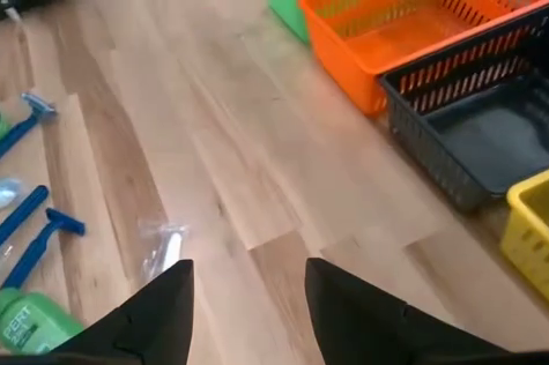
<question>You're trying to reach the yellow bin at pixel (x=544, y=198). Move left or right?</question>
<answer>Right.</answer>
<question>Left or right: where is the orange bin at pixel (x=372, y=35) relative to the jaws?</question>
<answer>Right.</answer>
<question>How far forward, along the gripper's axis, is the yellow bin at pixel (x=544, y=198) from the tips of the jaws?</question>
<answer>98 mm.</answer>
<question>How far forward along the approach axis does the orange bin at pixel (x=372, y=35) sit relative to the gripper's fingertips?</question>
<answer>289 mm.</answer>
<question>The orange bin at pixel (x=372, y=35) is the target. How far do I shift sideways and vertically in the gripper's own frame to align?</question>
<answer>Right by 133 mm; up by 85 mm.</answer>
